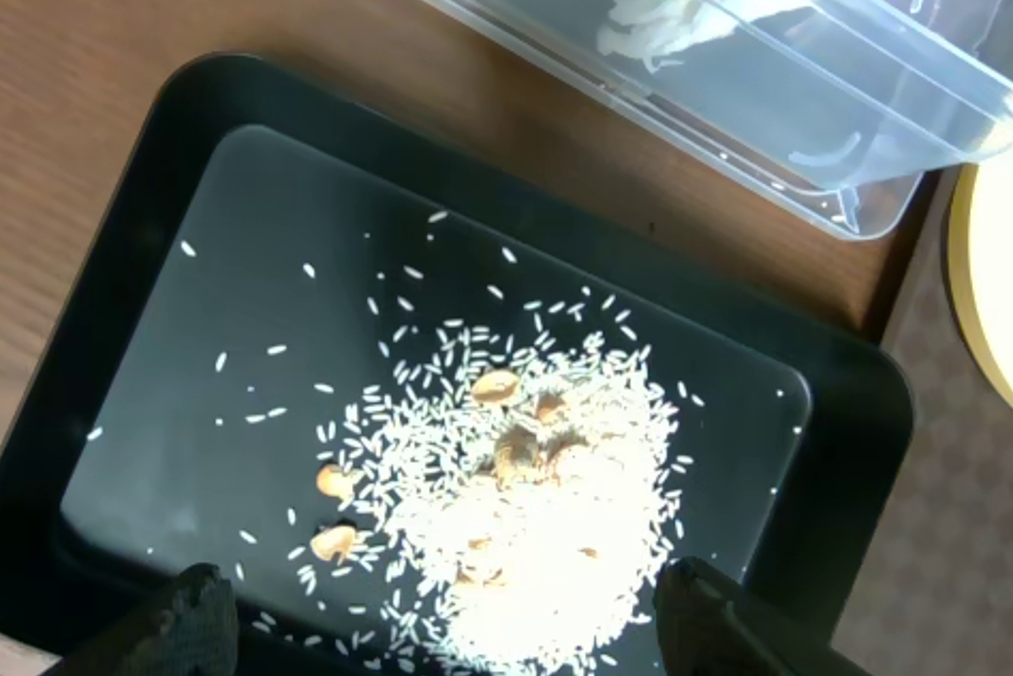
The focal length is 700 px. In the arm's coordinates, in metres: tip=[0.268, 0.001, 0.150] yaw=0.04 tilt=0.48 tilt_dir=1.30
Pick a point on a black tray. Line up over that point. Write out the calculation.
Black tray: pixel (278, 178)
Where the gripper would land: (368, 446)
Offset right in the picture ≈ -0.031 m
Offset up in the picture ≈ 0.094 m
Picture right, in the arm's axes = (cos(yaw), sin(yaw)) = (cos(0.04), sin(0.04)) = (0.999, 0.040)
Picture up, in the arm's axes = (-sin(yaw), cos(yaw)) = (-0.040, 0.999)
Move = offset right · picture right + offset up · picture up = -0.031 · (0.999, 0.040) + 0.094 · (-0.040, 0.999) = (-0.035, 0.093) m
Target = tip + move = (0.268, 0.001) + (-0.035, 0.093) = (0.233, 0.094) m
Distance to move = √((-0.035)² + 0.093²) = 0.099 m
Already lined up (within 0.02 m)? 0.099 ≥ 0.02, so no
